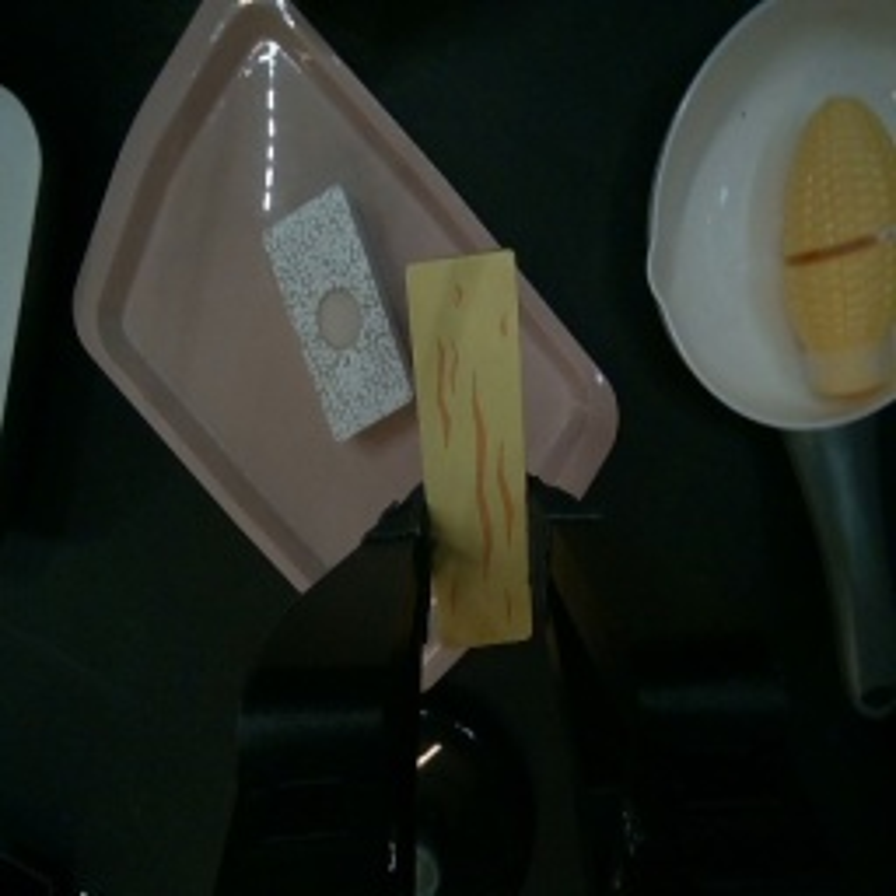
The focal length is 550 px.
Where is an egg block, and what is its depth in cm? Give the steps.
Location: (474, 439)
Endpoints: (422, 453), (524, 447)
Apparent size = √((524 − 422)² + (453 − 447)²) = 102 px
Physical size ≈ 2.3 cm
Distance = focal length × physical size ÷ apparent size = 550 × 2.3 ÷ 102 = 12.4 cm
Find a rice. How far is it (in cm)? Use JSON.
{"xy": [344, 309], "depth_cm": 21.6}
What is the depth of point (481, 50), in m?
0.216
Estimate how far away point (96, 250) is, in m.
0.238
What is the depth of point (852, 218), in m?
0.181
